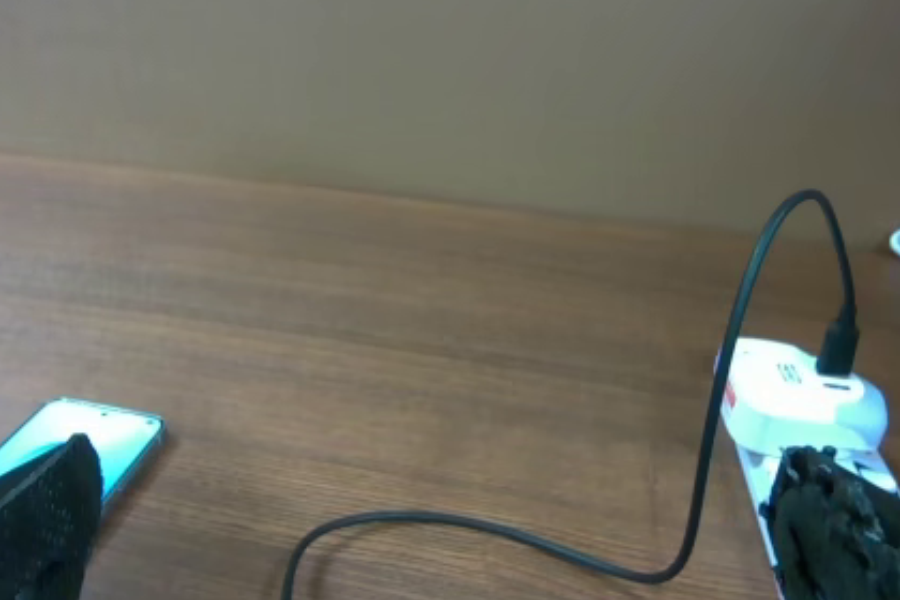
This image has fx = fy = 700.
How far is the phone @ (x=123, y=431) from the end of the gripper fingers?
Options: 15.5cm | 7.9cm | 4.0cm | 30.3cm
30.3cm

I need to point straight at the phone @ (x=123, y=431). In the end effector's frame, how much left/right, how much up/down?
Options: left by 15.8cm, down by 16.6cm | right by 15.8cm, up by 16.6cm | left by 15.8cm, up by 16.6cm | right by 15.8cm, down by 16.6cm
left by 15.8cm, down by 16.6cm

